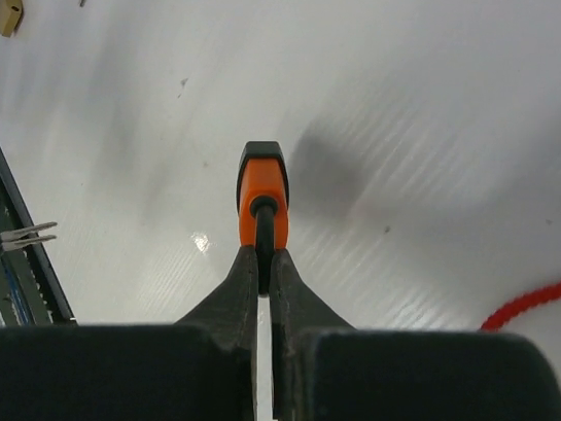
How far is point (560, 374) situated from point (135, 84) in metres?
0.310

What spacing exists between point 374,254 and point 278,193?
0.064 meters

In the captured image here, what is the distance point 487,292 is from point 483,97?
77 millimetres

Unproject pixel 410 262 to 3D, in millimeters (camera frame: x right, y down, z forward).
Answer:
(57, 23, 180)

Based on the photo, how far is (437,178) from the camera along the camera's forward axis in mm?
171

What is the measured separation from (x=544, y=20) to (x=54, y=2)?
432mm

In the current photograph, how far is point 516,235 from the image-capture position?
15.4cm

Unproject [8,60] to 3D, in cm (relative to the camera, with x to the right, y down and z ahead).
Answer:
(-33.5, -18.5, 48.0)

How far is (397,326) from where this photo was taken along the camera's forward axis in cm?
18.5

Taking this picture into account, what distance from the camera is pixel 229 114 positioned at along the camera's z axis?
24.6 centimetres

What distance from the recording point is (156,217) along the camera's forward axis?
29.8 centimetres

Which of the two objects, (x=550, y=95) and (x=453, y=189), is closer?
(x=550, y=95)

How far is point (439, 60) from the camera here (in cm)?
16.9

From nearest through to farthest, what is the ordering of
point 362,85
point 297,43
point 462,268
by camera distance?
point 462,268, point 362,85, point 297,43

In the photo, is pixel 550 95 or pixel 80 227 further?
pixel 80 227

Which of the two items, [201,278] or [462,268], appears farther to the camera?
[201,278]

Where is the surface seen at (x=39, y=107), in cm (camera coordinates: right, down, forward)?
(-26.1, -11.2, 42.5)

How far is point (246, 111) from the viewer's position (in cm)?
23.7

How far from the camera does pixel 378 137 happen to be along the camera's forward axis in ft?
0.614

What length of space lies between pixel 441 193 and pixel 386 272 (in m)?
0.044

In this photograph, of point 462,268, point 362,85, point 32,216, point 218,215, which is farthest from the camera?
point 32,216

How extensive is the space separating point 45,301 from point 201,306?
0.431 m

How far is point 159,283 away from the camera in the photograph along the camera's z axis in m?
0.300
